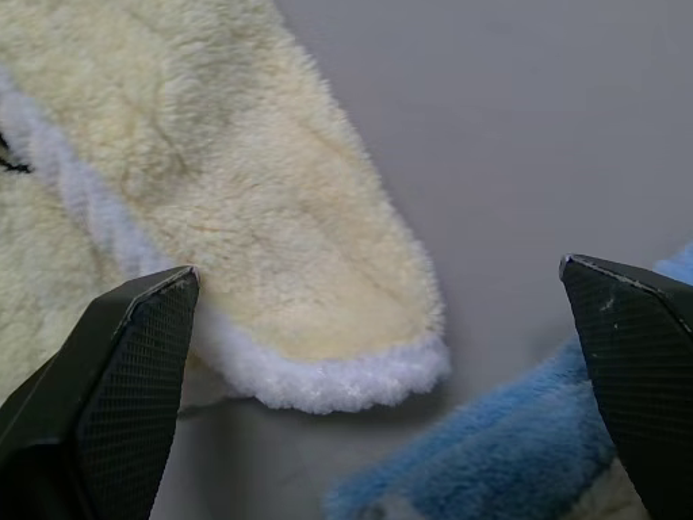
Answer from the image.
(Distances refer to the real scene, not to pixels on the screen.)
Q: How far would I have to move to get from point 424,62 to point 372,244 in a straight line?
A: About 6.2 centimeters.
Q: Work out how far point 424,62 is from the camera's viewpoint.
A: About 14.4 centimeters.
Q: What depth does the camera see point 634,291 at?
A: About 8.1 centimeters.
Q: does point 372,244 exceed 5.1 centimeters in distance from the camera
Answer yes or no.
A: Yes.
